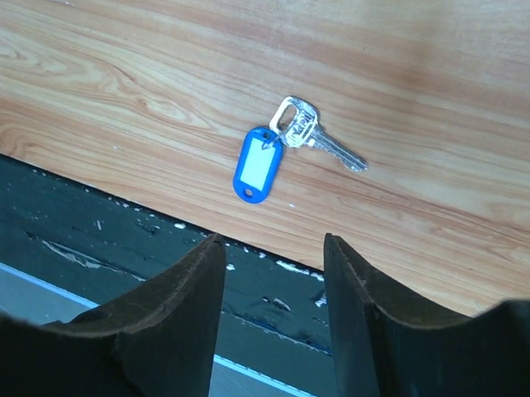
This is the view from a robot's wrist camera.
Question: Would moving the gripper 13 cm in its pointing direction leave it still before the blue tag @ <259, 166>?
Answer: No.

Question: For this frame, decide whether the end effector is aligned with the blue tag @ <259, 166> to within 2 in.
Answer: Yes.

